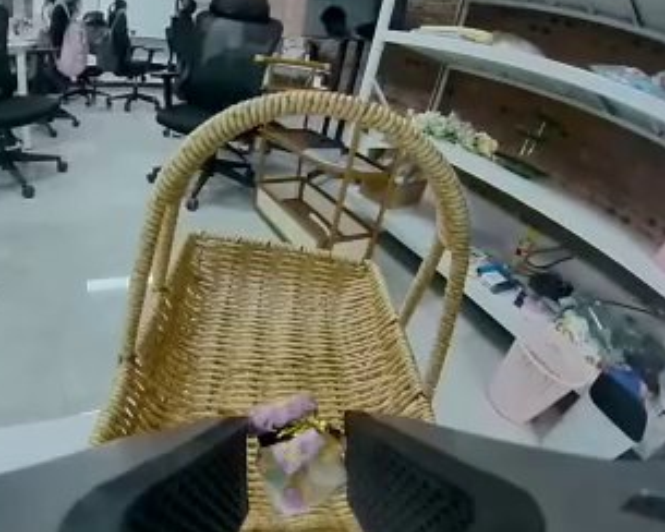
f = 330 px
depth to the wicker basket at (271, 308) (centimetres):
23
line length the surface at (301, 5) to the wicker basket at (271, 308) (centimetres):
373
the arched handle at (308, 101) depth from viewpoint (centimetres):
11
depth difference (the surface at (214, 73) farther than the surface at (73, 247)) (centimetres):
54
